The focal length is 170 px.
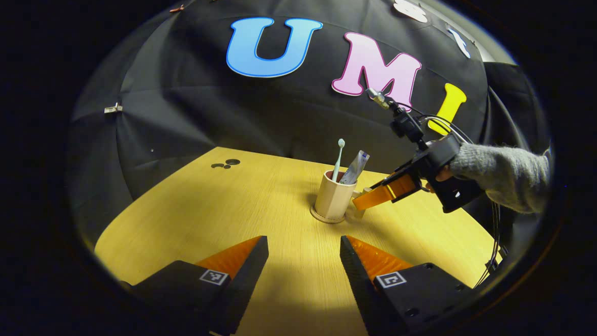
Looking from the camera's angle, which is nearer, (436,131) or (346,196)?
(346,196)

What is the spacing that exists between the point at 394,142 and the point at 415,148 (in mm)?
126

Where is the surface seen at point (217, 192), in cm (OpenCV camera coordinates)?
(-21.0, 7.1, 38.1)

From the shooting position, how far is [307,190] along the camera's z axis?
0.473 meters

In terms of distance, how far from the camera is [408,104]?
50.2 centimetres

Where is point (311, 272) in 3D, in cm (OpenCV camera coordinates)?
(1.9, 19.5, 21.6)

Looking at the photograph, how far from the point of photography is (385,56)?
405 mm

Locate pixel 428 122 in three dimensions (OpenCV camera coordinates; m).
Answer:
(0.588, -0.234, 0.538)

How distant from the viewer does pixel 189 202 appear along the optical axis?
0.315 metres

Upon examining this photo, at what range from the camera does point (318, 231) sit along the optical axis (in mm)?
317

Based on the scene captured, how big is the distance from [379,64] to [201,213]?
0.750m

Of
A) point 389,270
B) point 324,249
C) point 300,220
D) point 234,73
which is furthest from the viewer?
point 234,73

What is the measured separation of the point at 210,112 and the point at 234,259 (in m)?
0.621

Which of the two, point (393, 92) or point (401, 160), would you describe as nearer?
point (393, 92)

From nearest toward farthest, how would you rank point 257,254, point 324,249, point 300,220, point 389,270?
point 389,270
point 257,254
point 324,249
point 300,220

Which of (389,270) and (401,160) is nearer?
(389,270)

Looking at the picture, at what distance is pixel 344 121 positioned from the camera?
0.571 meters

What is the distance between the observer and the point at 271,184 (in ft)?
1.551

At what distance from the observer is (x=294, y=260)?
0.783ft

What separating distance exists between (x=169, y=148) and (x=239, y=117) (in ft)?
1.162

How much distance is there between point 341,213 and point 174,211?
0.382 m

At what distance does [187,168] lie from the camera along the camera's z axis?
0.452m

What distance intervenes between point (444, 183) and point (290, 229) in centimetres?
29.8
